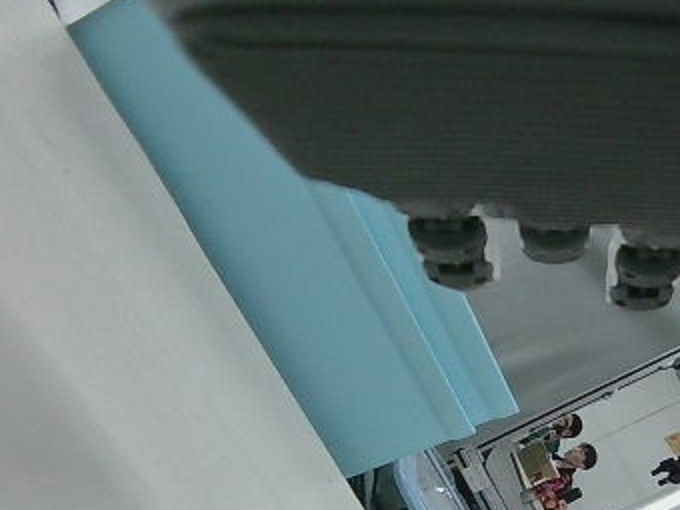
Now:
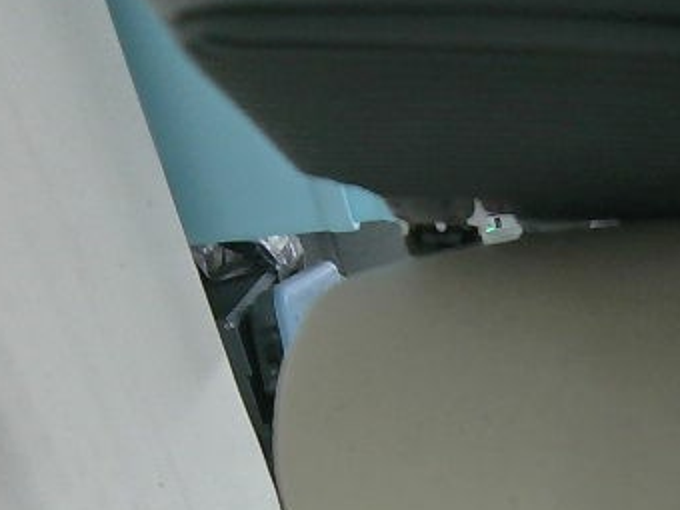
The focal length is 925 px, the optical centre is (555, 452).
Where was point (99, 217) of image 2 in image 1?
out of view
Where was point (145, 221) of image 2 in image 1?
[338, 503]
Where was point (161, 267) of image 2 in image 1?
out of view
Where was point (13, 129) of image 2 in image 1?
out of view
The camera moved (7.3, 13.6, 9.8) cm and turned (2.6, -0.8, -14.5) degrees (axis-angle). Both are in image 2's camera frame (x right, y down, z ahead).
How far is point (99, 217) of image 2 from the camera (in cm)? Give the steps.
In image 1: out of view, so can't triangulate
Depth by eye ≈ 40.4 cm
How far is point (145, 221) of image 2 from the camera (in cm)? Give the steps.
In image 1: (338, 503)
Lens distortion: small
With the camera's turn undone = (338, 503) rotated by (-2.6, 0.8, 14.5) degrees = (340, 490)
Shift in y = 490 - 221 = 269 px
Pixels from centre = 490 - 452 = 38 px
Depth = (focal length × move down - pixels from centre × move ahead) / shift = (925 × 13.6 - 38 × 9.8) / 269 = (12580 - 372.4) / 269 = 12207.6 / 269 = 45.4 cm
